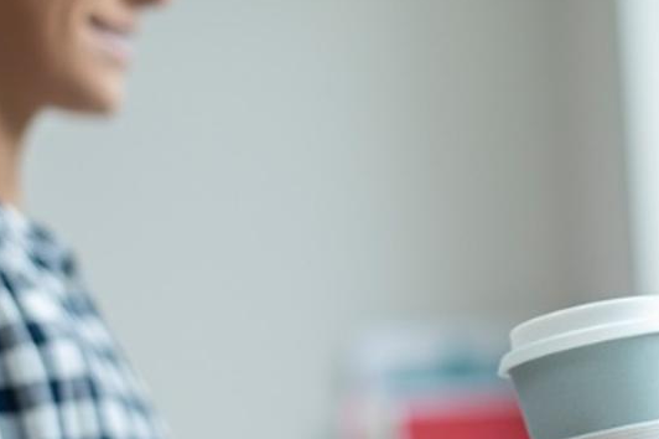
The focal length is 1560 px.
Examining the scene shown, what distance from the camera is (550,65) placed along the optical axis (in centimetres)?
242

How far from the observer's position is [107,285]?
7.24ft

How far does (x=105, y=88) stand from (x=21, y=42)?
0.10 metres

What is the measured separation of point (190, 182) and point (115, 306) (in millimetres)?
209

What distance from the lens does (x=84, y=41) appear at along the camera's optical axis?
4.46 ft

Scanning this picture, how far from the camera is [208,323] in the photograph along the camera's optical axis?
7.34 feet

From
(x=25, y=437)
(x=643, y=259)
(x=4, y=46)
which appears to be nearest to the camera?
(x=25, y=437)

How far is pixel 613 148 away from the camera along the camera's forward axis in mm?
2215

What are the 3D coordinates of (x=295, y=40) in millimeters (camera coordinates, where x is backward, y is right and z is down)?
(-2341, -49, -264)

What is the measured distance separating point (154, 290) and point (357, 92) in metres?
0.43

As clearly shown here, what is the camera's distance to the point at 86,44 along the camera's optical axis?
4.46ft

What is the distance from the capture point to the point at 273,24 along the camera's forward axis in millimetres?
2338

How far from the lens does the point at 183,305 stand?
2236 mm

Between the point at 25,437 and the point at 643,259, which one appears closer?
the point at 25,437

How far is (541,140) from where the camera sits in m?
2.40

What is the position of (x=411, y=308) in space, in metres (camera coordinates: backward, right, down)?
(-2.31, 0.12, 0.13)

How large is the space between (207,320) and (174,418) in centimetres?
15

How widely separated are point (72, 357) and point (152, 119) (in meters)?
1.13

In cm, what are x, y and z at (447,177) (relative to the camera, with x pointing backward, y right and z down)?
(-236, 18, -6)

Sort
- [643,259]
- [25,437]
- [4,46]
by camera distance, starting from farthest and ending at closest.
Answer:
[643,259], [4,46], [25,437]

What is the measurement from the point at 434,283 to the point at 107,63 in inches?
40.5

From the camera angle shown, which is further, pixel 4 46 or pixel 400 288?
pixel 400 288

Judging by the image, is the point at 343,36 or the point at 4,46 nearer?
the point at 4,46
